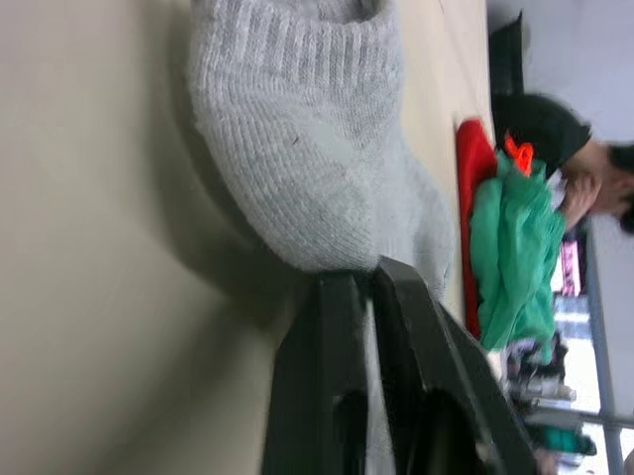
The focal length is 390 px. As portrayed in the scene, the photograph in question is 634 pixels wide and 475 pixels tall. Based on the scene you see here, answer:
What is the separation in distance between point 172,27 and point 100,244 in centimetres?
4.4

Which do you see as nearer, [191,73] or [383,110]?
[191,73]

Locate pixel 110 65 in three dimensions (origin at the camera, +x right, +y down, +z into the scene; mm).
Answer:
(-34, -28, 64)

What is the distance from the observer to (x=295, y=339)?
0.07 m

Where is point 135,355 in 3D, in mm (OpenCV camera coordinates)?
(-30, 20, 65)

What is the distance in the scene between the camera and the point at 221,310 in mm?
79

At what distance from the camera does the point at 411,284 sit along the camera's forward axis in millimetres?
72

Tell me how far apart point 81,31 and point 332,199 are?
5.0 cm

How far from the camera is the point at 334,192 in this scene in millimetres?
74

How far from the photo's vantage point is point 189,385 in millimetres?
72

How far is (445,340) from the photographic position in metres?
0.06

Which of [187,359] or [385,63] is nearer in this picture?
[187,359]

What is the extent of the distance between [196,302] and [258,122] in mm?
36

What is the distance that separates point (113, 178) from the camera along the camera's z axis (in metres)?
0.06

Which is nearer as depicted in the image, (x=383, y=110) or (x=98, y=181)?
(x=98, y=181)

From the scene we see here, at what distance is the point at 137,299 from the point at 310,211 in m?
0.03

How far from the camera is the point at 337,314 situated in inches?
2.58
